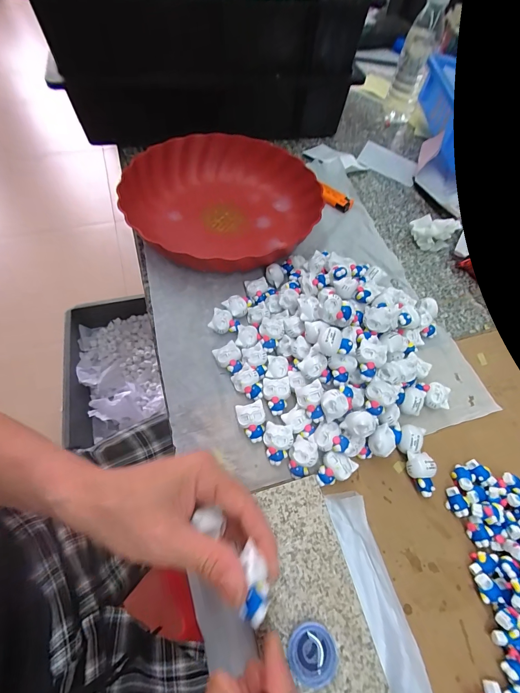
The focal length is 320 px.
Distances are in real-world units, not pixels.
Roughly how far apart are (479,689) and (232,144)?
0.626 meters

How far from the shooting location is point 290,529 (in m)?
0.237

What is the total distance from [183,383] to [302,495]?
0.152m

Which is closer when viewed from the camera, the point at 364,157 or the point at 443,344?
the point at 443,344

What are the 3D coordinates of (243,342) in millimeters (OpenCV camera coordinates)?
(-16, -4, 328)

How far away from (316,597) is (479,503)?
156mm

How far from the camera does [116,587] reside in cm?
38.9

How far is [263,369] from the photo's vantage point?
318mm

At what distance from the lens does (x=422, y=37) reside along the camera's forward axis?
536 millimetres

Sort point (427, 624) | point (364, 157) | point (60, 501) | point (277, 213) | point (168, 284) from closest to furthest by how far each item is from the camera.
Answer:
point (60, 501) < point (427, 624) < point (168, 284) < point (277, 213) < point (364, 157)

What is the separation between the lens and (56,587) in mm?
307

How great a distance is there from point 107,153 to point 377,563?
1.892 meters

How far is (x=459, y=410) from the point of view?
309 mm

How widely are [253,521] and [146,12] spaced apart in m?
0.531

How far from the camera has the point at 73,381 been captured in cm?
95.1

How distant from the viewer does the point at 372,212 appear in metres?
0.480

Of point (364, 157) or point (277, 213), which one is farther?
point (364, 157)

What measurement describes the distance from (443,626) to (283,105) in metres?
0.665

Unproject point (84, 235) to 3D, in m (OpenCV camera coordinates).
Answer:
(-0.783, -0.491, 1.455)

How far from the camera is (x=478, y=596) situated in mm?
232

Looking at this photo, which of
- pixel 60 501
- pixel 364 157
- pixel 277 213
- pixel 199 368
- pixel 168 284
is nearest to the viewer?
pixel 60 501

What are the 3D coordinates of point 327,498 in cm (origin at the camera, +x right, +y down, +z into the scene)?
(5.7, 12.8, 26.3)

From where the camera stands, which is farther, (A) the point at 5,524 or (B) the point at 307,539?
(A) the point at 5,524
